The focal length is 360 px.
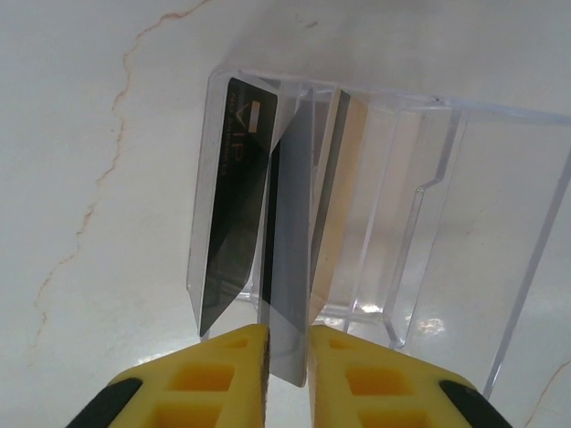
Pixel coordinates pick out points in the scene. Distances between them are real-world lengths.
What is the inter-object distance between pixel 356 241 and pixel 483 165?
0.220ft

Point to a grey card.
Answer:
(290, 231)

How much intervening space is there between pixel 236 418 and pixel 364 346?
0.034 m

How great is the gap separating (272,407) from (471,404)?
0.165 m

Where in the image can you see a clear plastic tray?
(450, 176)

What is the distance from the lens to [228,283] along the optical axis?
0.150m

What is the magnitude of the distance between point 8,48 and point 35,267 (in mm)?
101

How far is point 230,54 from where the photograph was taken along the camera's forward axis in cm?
15.2

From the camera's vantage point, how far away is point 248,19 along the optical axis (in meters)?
0.148

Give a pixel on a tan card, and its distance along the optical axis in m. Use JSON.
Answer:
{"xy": [341, 194], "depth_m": 0.167}

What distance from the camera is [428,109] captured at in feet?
0.515

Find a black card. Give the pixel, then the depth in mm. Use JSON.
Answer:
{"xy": [229, 194], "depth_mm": 131}

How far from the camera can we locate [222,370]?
70mm

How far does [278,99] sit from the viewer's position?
0.153 meters

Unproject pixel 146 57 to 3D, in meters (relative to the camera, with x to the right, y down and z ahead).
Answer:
(-0.060, -0.067, 0.152)

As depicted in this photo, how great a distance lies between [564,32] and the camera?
14.8cm

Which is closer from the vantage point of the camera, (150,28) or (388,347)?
(150,28)

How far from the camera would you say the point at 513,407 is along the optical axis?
197mm

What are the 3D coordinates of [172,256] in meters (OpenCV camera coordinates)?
(-0.056, 0.021, 0.176)

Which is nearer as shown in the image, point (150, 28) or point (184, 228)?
point (150, 28)
